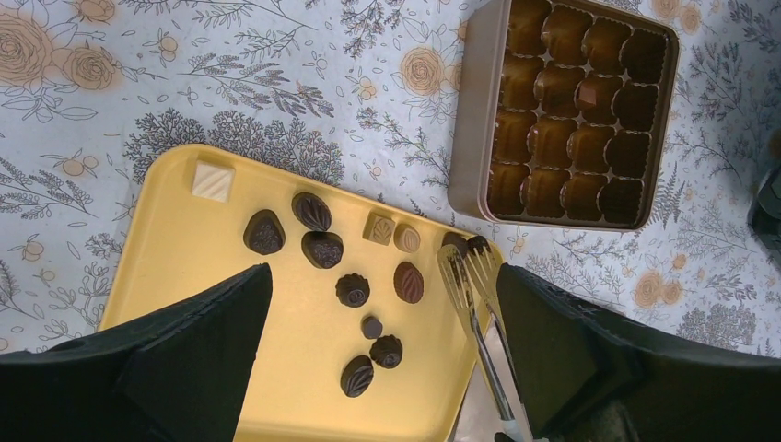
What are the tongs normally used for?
They are used for gripping and picking up food.

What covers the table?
A white covering printed with flowers and leafy branches.

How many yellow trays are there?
There is one yellow tray.

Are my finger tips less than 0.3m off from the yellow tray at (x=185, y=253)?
Yes.

